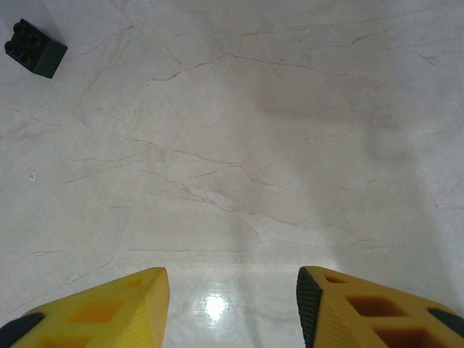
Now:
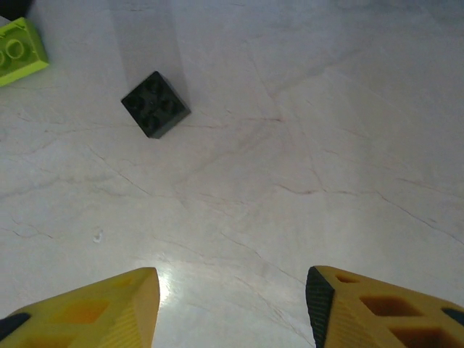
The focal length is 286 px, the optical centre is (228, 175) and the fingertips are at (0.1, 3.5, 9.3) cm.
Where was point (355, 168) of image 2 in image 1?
[203, 41]
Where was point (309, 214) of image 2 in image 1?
[181, 93]
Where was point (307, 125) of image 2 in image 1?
[155, 21]
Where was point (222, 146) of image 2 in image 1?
[98, 64]
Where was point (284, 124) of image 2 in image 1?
[137, 28]
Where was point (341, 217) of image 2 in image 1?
[206, 86]
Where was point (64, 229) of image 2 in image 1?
[6, 179]
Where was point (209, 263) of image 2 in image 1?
[119, 166]
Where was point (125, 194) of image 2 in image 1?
[41, 133]
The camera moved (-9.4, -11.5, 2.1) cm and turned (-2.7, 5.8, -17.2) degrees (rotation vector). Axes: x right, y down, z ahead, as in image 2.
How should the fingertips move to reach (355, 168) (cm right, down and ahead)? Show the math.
Match in image 1: (203, 41)
Lens distortion: small
With the camera's turn undone = (203, 41) rotated by (2.7, -5.8, 17.2) degrees = (217, 18)
Shift in y = 18 − 168 = -150 px
Pixels from centre = 18 − 175 = -157 px
Depth = (focal length × move down − pixels from centre × move ahead) ÷ shift = (286 × (-11.5) − (-157) × 2.1) ÷ (-150) = (-3289 − (-329.7)) ÷ (-150) = -2959.3 ÷ (-150) = 19.7 cm
Right of the camera = (x − centre x) × depth ÷ focal length = (355 − 228) × 19.7 ÷ 286 = 8.7 cm
Down from the camera = (y − centre y) × depth ÷ focal length = (168 − 175) × 19.7 ÷ 286 = -0.5 cm
Offset = (right, down, depth) − fingertips = (8.7, -0.5, 19.7) − (0.1, 3.5, 9.3) = (8.6, -4.0, 10.4) cm
Between the fingers? no
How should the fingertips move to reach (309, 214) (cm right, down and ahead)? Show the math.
Match in image 1: (181, 93)
Lens distortion: small
With the camera's turn undone = (181, 93) rotated by (2.7, -5.8, 17.2) degrees = (180, 62)
Shift in y = 62 − 214 = -152 px
Pixels from centre = 62 − 175 = -113 px
Depth = (focal length × move down − pixels from centre × move ahead) ÷ shift = (286 × (-11.5) − (-113) × 2.1) ÷ (-152) = (-3289 − (-237.3)) ÷ (-152) = -3051.7 ÷ (-152) = 20.1 cm
Right of the camera = (x − centre x) × depth ÷ focal length = (309 − 228) × 20.1 ÷ 286 = 5.7 cm
Down from the camera = (y − centre y) × depth ÷ focal length = (214 − 175) × 20.1 ÷ 286 = 2.7 cm
Offset = (right, down, depth) − fingertips = (5.7, 2.7, 20.1) − (0.1, 3.5, 9.3) = (5.6, -0.8, 10.8) cm
Between the fingers? no
